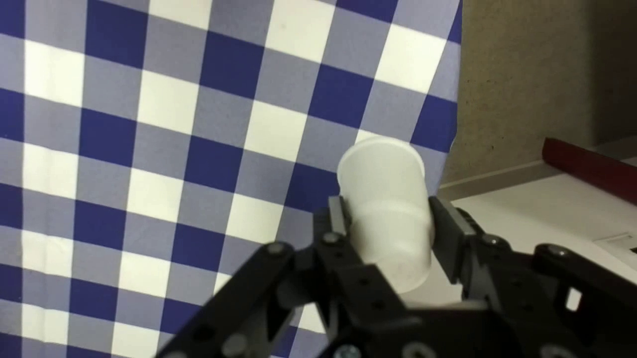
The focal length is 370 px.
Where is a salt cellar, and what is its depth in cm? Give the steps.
Location: (388, 191)
Edges: (349, 220), (429, 207)
Size in the image = sqrt((429 - 349)^2 + (220 - 207)^2) = 81 px
Real size: about 3.4 cm
Depth = focal length * real size / size in the image = 370 * 3.4 / 81 = 15.5 cm
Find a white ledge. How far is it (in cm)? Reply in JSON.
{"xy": [527, 214], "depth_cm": 87.5}
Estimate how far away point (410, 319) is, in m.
0.082
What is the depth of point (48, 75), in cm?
27.8
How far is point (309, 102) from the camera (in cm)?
28.5
